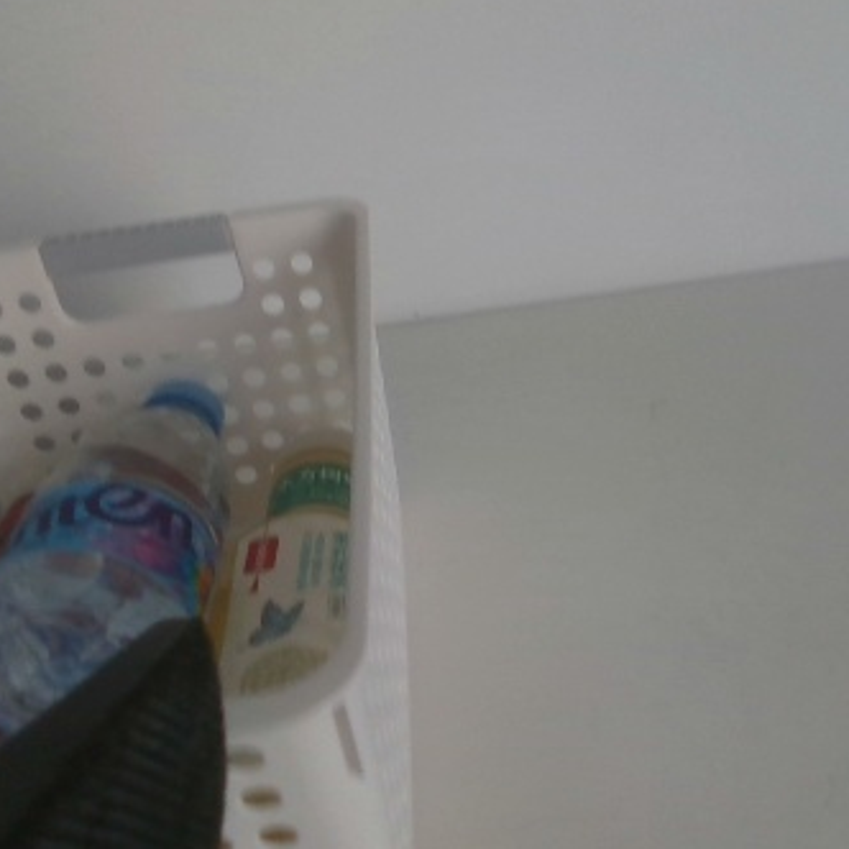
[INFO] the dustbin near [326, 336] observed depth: 0.482 m
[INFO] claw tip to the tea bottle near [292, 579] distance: 0.280 m
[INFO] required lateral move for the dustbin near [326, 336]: left
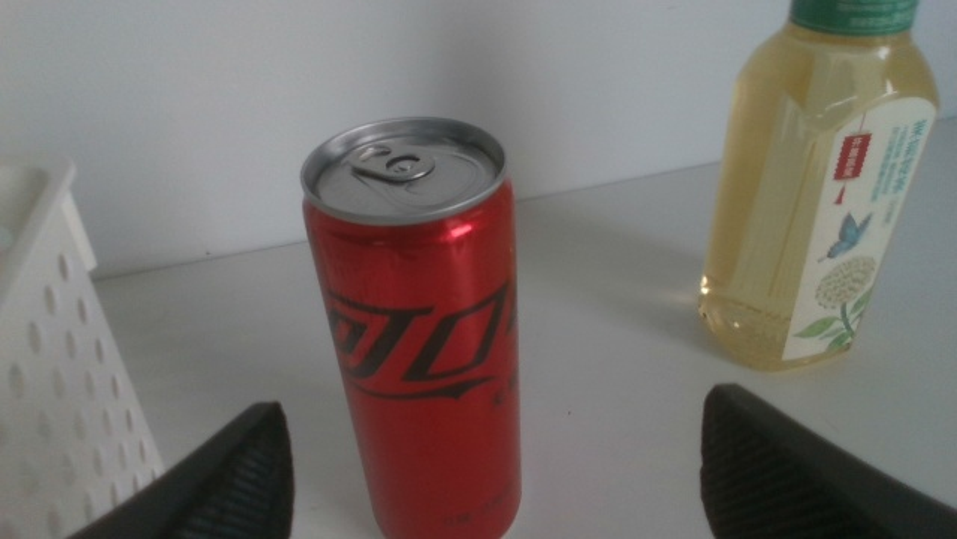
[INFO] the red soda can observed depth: 0.169 m
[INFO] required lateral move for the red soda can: left
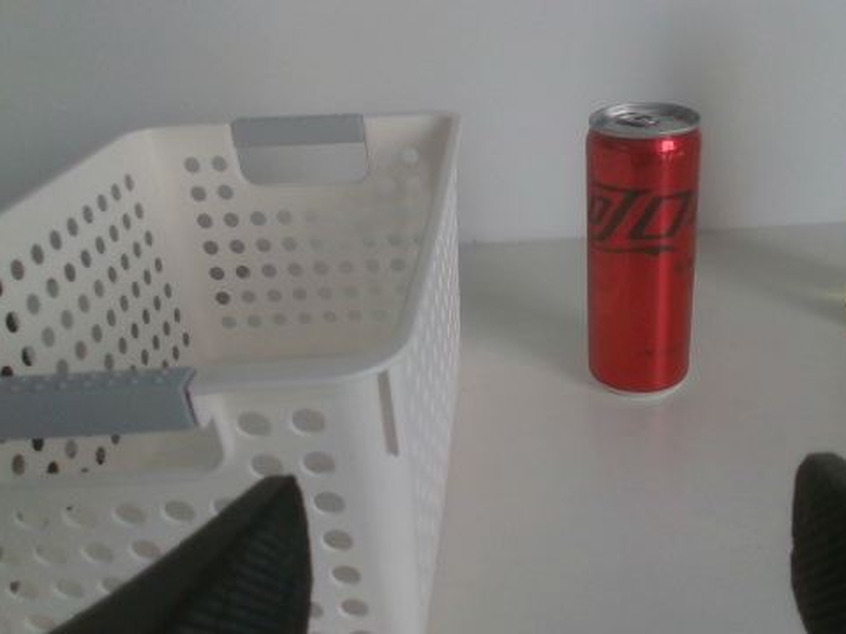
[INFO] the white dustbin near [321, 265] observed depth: 0.476 m
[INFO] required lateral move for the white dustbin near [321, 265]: left
